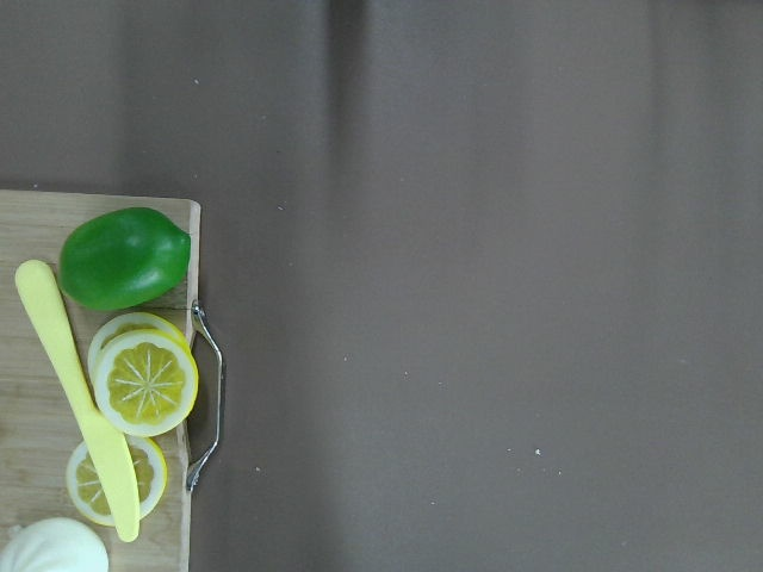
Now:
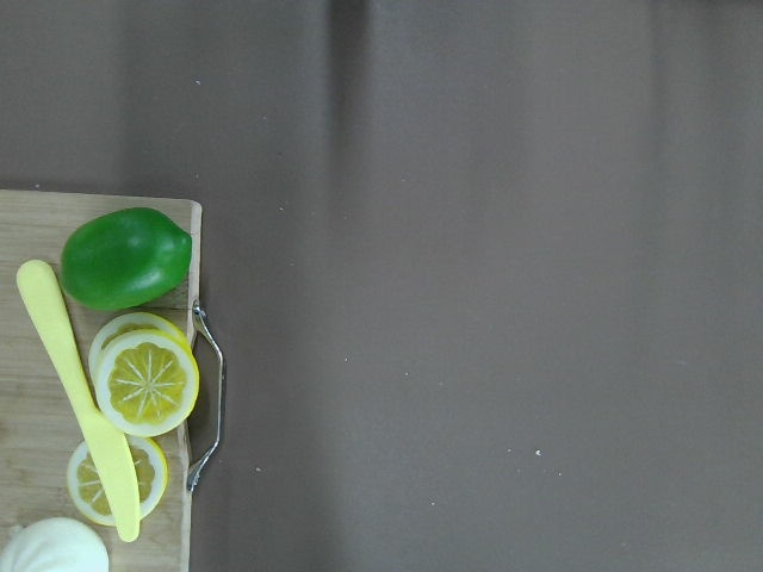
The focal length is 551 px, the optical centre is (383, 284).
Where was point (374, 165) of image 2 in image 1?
[373, 164]
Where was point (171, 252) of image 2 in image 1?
[169, 251]
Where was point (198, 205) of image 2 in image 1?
[197, 205]
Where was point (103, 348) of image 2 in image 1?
[101, 348]
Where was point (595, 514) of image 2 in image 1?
[595, 513]
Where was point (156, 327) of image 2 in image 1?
[155, 326]
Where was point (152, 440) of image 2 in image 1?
[151, 440]
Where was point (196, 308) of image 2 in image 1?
[195, 307]
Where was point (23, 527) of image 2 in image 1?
[22, 527]
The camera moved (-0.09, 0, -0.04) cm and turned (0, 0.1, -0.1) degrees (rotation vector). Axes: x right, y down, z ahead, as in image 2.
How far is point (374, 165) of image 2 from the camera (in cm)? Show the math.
In image 1: (373, 164)
Lens distortion: small
With the camera's turn undone = (373, 164) rotated by (0, -0.1, 0.1) degrees = (372, 164)
Disparity in x = 372 − 374 = -2 px, too small to triangulate
Depth by eye ≈ 34.0 cm
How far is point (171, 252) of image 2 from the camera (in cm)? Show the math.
In image 1: (169, 251)
Lens distortion: small
With the camera's turn undone = (169, 251) rotated by (0, -0.1, 0.1) degrees = (168, 251)
Disparity in x = 168 − 171 = -3 px, too small to triangulate
Depth by eye ≈ 28.8 cm
